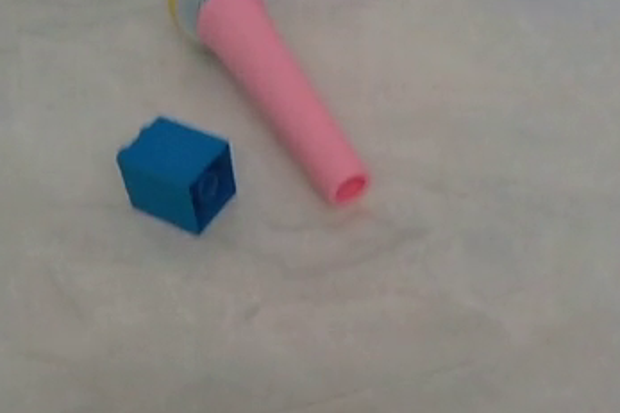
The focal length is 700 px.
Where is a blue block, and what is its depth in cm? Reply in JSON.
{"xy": [175, 174], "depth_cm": 29.3}
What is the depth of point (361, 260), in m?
0.302
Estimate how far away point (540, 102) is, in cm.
35.5
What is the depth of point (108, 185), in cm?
33.8
